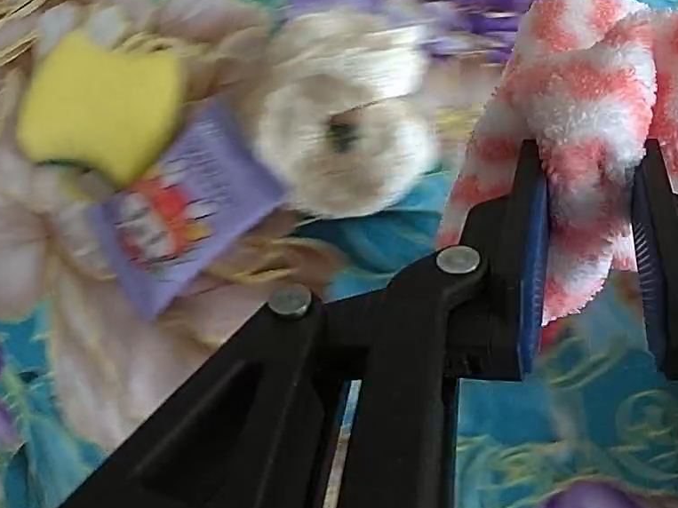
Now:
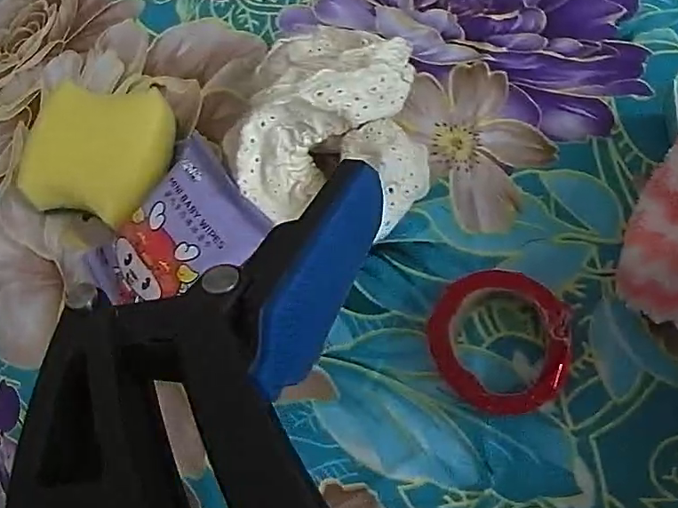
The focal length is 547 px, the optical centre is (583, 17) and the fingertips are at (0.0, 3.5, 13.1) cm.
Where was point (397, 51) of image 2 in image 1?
[416, 38]
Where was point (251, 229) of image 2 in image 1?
[262, 190]
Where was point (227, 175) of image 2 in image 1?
[242, 139]
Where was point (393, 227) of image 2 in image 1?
[398, 197]
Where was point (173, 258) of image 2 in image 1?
[184, 215]
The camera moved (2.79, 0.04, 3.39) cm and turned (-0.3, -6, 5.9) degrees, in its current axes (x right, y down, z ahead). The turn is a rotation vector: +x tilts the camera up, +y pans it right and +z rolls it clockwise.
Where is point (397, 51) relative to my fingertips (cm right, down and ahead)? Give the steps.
In image 1: (416, 38)
Lens distortion: small
With the camera's turn undone = (416, 38) rotated by (0.3, 6, -5.9) degrees = (480, 48)
Shift in x = 480 - 397 = 83 px
Pixels from centre = 480 - 583 = -103 px
Depth = (focal length * move right - pixels from centre * move ahead) / shift = (547 * 2.79 - (-103) * 3.39) / 83 = (1526.13 - (-349.17)) / 83 = 1875.3 / 83 = 22.6 cm
Right of the camera: about -8.0 cm
Down from the camera: about 1.5 cm
From the fingertips = (right, down, depth) - fingertips = (-8.0, 1.5, 22.6) - (0.0, 3.5, 13.1) = (-8.0, -2.0, 9.5) cm
Between the fingers? no
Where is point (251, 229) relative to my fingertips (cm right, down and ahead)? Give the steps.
In image 1: (262, 190)
Lens distortion: too large to triangulate
Depth by eye: about 18.3 cm
Right of the camera: about -13.7 cm
Down from the camera: about 8.8 cm
From the fingertips = (right, down, depth) - fingertips = (-13.7, 8.8, 18.3) - (0.0, 3.5, 13.1) = (-13.7, 5.3, 5.2) cm
Between the fingers? no
